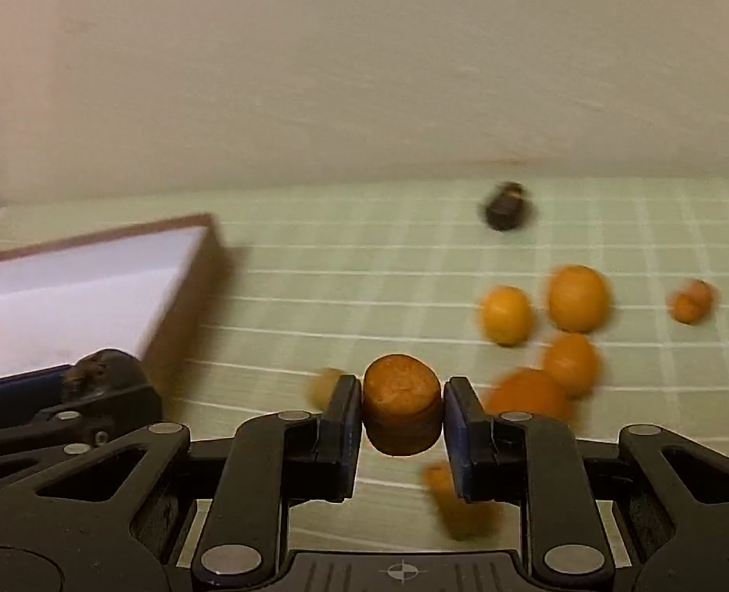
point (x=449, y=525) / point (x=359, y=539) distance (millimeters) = 43
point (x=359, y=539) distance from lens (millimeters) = 249
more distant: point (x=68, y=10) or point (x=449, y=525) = point (x=68, y=10)
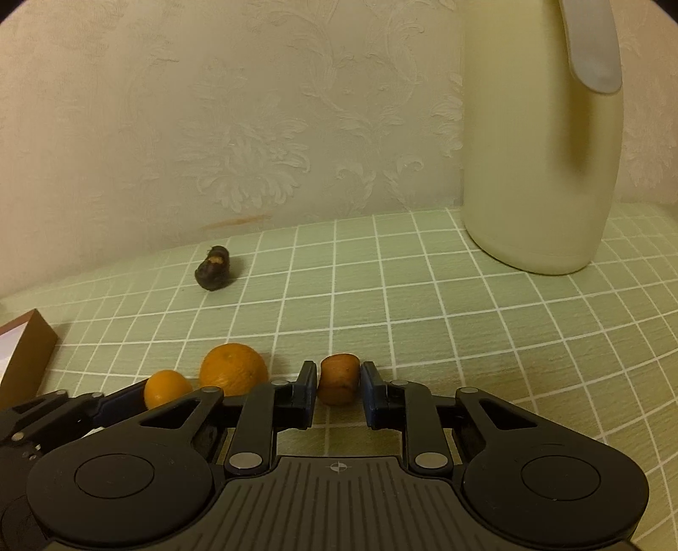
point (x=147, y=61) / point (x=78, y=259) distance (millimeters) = 321
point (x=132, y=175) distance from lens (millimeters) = 295
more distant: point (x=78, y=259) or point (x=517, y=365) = point (x=78, y=259)
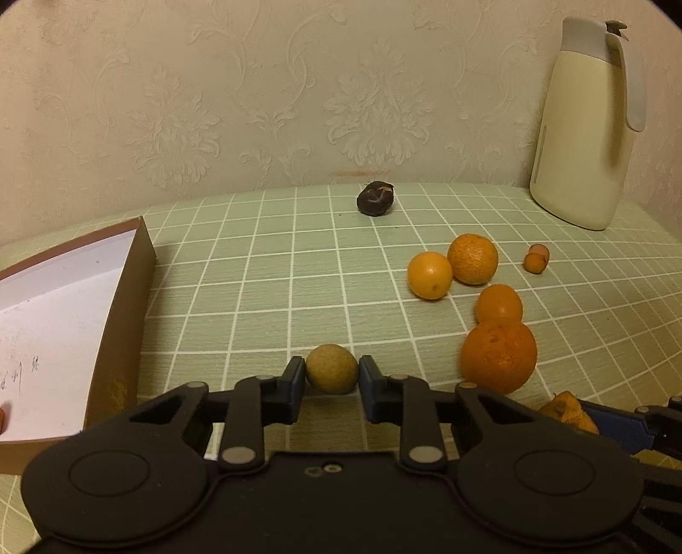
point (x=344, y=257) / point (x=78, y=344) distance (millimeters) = 230
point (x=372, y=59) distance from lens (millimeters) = 298
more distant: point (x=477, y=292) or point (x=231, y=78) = point (x=231, y=78)
